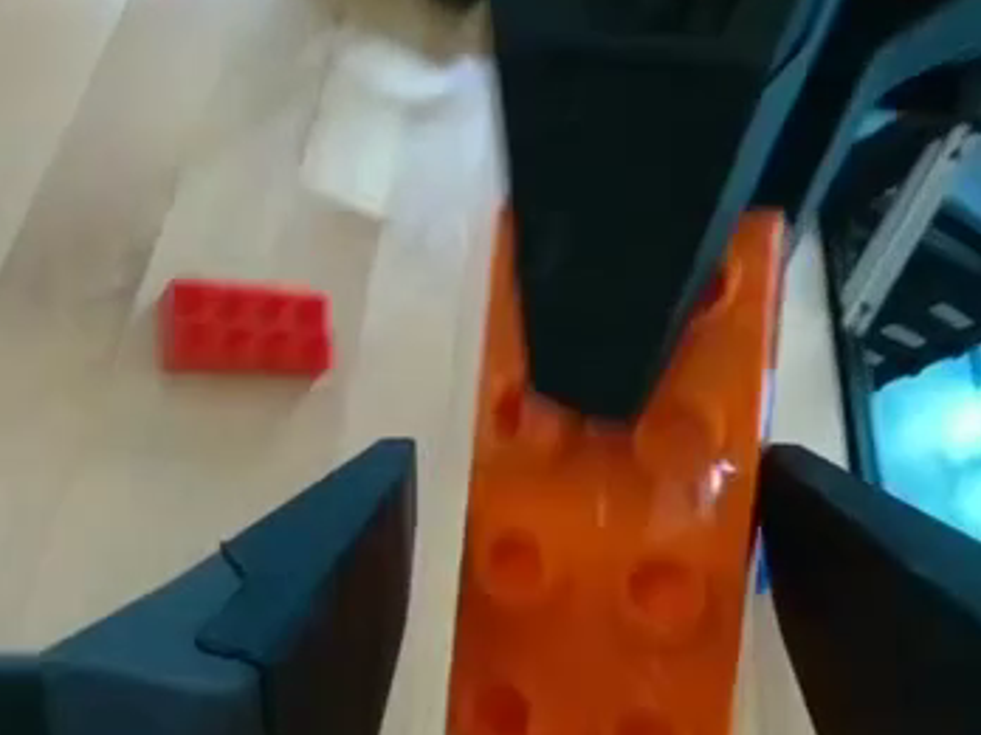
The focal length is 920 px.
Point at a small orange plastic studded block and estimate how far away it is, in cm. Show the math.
Position in the image: (613, 505)
Edges: (472, 484), (749, 512)
Size in the image = √((749 - 472)² + (512 - 484)²) = 278 px
Actual size ≈ 3.1 cm
Distance from the camera = focal length × actual size / size in the image = 920 × 3.1 / 278 = 10.3 cm
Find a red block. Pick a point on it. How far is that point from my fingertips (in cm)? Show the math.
Where the fingertips would meet: pixel (583, 481), depth ≈ 11.0 cm
Red block: pixel (238, 328), depth ≈ 36.1 cm
Forward = object depth - fingertip depth = 36.1 - 11.0 = 25.1 cm
Right of the fingertips ≈ -11.3 cm
Down from the fingertips ≈ -1.7 cm
Total distance = √(forward² + right² + down²) = √(25.1² + (-11.3)² + (-1.7)²) = 27.6 cm
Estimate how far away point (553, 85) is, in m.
0.093
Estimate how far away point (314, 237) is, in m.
0.422
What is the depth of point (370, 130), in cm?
47.2
